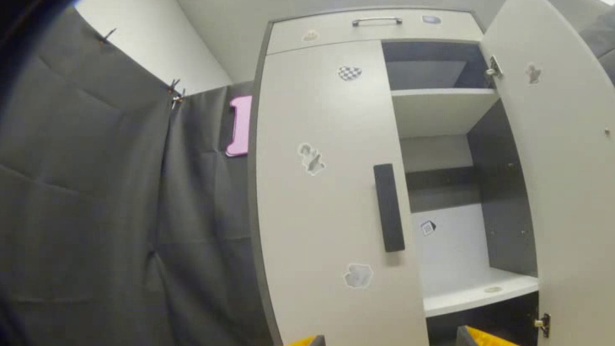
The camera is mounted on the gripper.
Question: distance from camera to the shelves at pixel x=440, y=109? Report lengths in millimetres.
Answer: 538 mm

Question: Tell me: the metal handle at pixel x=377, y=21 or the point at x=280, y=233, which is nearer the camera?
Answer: the point at x=280, y=233

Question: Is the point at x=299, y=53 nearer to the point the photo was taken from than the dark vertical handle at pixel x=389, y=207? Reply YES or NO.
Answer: NO

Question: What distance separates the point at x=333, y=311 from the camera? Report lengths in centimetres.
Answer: 40.2 cm

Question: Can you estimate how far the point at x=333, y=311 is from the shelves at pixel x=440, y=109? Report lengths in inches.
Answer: 20.7 in

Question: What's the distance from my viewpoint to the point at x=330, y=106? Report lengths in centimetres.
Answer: 50.9 cm

